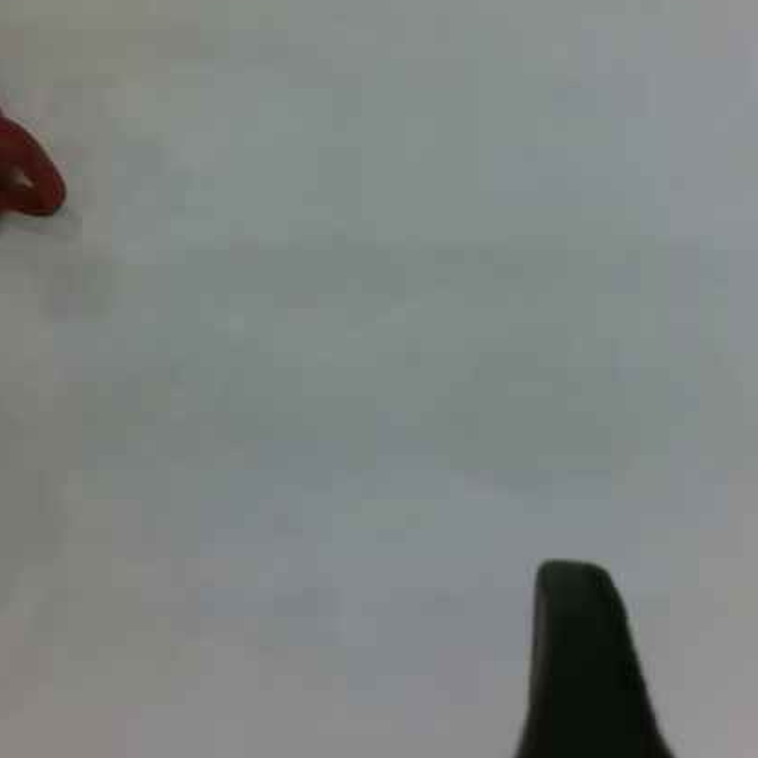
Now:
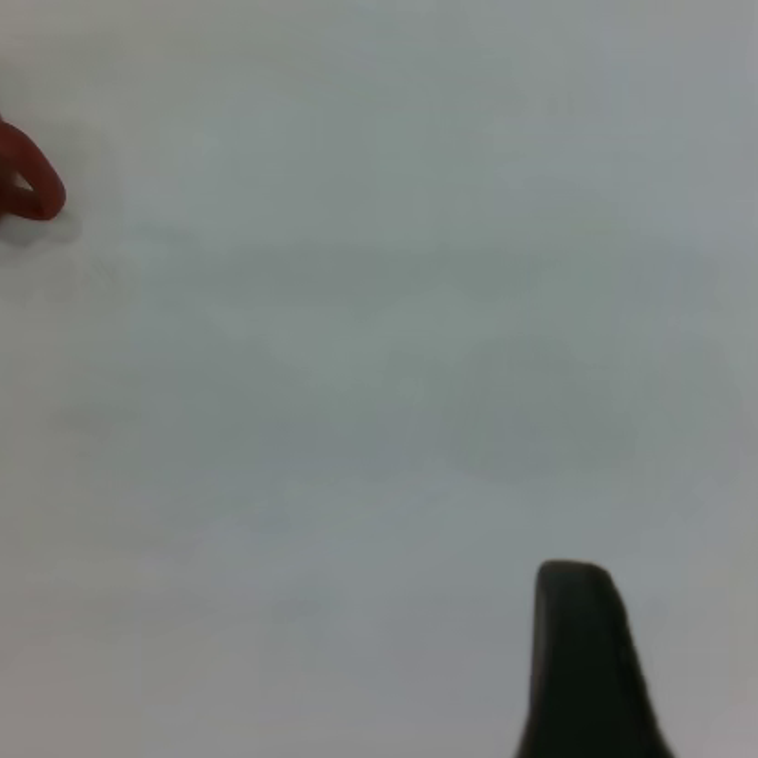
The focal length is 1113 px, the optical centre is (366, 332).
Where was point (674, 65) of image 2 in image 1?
[676, 63]
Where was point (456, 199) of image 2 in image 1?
[456, 197]
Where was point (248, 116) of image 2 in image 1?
[249, 113]
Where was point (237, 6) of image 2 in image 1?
[238, 2]
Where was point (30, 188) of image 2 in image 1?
[30, 184]
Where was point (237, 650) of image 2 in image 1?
[236, 648]
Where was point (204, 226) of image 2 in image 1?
[205, 223]
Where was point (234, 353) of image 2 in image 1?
[234, 350]
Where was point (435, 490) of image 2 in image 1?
[435, 489]
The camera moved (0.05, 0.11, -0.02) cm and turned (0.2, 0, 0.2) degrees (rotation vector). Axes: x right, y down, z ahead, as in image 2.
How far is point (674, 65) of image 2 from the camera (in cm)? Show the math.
Match in image 1: (676, 63)
Lens distortion: small
With the camera's turn undone = (676, 63) rotated by (-0.2, 0, -0.2) degrees = (675, 66)
Parallax in x = 675 − 674 = 1 px, too small to triangulate
Depth by eye ≈ 60.9 cm
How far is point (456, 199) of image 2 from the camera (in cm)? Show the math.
Match in image 1: (456, 197)
Lens distortion: small
With the camera's turn undone = (456, 197) rotated by (-0.2, 0, -0.2) degrees = (455, 201)
Parallax in y = 201 − 199 = 2 px, too small to triangulate
Depth by eye ≈ 56.6 cm
